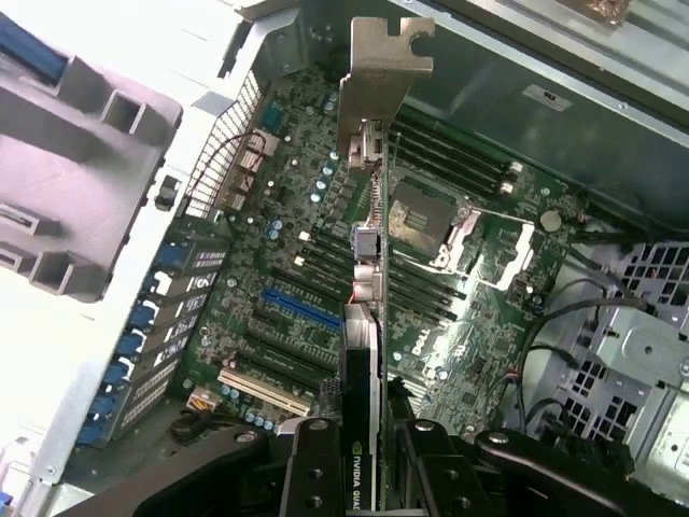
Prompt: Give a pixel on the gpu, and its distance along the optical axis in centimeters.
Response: (367, 324), 14 centimeters

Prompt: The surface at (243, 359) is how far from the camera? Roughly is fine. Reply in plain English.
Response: From where the picture was taken, the surface at (243, 359) is about 38 centimeters away.

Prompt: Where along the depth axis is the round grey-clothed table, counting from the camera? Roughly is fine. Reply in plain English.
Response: The camera can't see the round grey-clothed table from here.

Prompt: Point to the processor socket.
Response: (416, 215)

